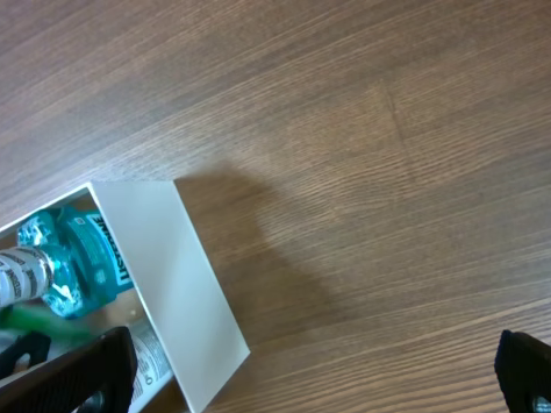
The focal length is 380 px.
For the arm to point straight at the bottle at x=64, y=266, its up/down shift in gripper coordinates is 0.06 m down.
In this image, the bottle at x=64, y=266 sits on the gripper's left.
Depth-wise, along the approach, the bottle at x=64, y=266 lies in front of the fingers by 0.13 m.
